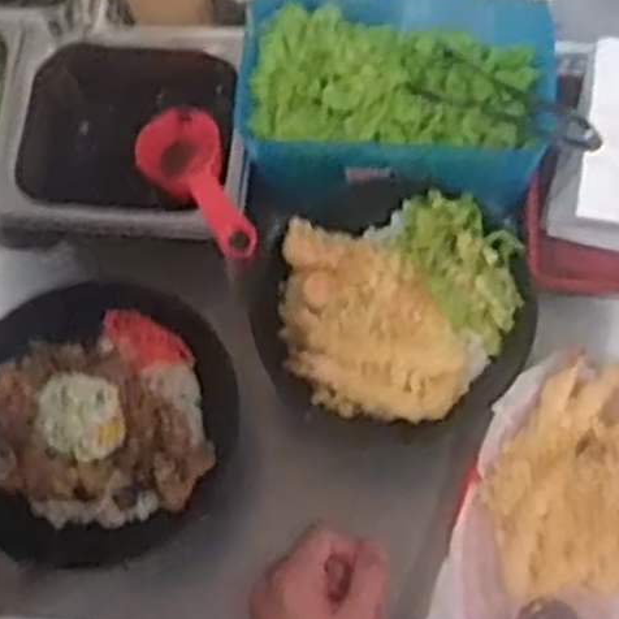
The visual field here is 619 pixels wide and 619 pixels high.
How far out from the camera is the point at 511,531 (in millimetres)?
633

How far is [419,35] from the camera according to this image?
70.4 centimetres

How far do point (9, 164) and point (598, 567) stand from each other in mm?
482

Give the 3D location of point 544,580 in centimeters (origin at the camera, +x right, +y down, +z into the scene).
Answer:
(15.0, 17.3, 62.1)

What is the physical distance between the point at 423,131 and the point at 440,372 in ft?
0.55

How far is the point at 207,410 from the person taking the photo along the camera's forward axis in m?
0.66

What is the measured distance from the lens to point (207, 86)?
77.3 centimetres

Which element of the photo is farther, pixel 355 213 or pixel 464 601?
pixel 355 213

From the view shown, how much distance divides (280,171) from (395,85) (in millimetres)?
110

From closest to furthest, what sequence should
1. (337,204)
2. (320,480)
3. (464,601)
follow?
(464,601), (337,204), (320,480)

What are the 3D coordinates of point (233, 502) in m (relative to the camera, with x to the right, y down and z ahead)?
(-0.060, 0.152, 0.783)

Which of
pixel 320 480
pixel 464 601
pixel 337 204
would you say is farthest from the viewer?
pixel 320 480

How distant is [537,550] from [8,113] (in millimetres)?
476

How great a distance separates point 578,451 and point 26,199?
0.41m

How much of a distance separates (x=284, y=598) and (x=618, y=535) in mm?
213

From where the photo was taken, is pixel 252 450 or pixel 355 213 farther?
pixel 252 450

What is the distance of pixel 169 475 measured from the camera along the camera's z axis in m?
0.63

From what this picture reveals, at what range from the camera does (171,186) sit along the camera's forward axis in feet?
2.35

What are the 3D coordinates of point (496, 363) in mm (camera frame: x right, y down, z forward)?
(124, 36, 646)

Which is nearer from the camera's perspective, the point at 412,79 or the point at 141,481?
the point at 141,481

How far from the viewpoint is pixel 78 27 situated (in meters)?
0.75

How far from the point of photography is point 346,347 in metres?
0.62

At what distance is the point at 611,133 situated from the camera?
668mm
